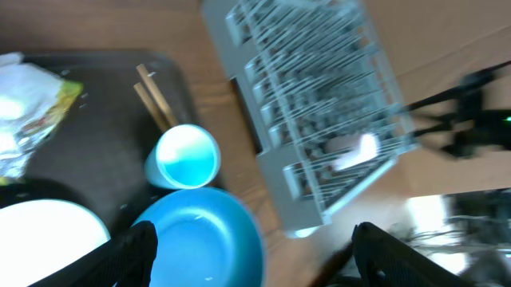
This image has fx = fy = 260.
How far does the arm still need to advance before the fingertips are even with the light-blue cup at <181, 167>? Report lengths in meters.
~0.231 m
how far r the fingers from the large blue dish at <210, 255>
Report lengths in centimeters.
~31.5 cm
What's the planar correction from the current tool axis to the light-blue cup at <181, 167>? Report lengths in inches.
4.1 in to the left / 4.4 in down
